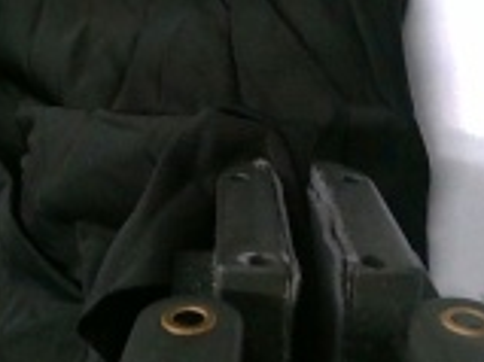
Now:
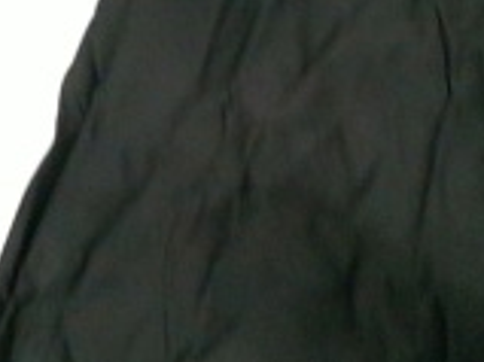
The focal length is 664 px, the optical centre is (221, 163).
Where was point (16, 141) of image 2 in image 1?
out of view
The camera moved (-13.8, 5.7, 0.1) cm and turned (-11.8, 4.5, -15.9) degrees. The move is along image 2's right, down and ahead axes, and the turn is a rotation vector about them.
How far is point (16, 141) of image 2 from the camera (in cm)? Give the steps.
In image 1: out of view, so can't triangulate
Depth ≈ 25.2 cm
